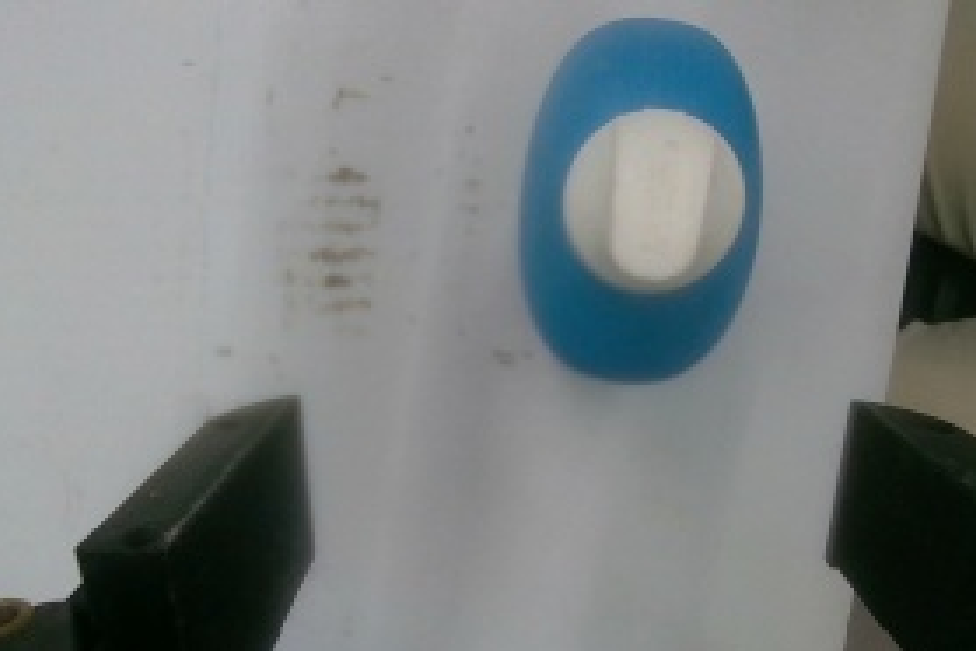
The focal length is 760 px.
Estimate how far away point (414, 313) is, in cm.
32.9
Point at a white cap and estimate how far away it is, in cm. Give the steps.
Position in the image: (652, 187)
Edge pixels: (564, 199), (743, 199)
Size in the image = 743 − 564 = 179 px
Physical size ≈ 3.2 cm
Distance from the camera = focal length × physical size ÷ size in the image = 760 × 3.2 ÷ 179 = 13.6 cm
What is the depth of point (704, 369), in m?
0.322
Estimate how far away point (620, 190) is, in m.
0.131
